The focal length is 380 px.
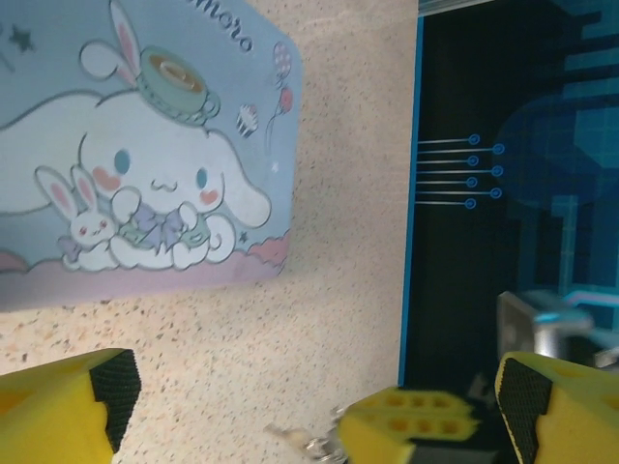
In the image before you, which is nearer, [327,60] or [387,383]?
[327,60]

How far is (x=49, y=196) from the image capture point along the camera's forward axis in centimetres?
10.7

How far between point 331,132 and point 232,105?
0.798ft

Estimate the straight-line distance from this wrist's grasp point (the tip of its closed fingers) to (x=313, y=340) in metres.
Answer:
0.307

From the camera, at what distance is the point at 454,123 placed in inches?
26.14

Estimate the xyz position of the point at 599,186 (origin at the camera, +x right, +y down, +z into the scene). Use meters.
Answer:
(0.432, -0.068, 0.555)

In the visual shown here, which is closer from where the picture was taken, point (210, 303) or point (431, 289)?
point (210, 303)

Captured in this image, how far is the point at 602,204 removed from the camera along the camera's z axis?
55.3 centimetres

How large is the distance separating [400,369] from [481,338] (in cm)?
15.1

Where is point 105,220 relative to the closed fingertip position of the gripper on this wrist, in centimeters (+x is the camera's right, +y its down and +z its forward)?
(-6.7, -3.8, 2.8)

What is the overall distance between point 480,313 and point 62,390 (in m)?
0.675

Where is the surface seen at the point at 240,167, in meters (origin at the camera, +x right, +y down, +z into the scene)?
(-0.032, -0.029, 0.173)

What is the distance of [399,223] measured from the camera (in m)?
0.604

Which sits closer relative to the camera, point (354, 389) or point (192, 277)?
point (192, 277)

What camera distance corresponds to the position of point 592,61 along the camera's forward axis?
0.559 meters

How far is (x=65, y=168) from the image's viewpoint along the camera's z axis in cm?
11.0

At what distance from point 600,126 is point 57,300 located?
0.697 m

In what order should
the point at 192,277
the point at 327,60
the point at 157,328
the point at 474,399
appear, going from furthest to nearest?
the point at 327,60, the point at 157,328, the point at 474,399, the point at 192,277

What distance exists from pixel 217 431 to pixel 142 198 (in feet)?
0.703

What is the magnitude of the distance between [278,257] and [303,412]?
24.5cm

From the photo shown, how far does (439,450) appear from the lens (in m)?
0.161

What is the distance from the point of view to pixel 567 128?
576 mm

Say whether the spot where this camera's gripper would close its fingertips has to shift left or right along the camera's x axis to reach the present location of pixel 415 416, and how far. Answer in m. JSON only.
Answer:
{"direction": "right", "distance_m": 0.051}

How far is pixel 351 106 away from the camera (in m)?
0.434

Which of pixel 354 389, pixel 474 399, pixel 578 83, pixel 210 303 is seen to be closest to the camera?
pixel 474 399

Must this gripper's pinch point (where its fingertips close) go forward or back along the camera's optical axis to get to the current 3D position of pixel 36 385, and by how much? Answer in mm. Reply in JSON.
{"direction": "back", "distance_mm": 22}

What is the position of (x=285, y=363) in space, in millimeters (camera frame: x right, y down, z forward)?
(-22, 123, 348)
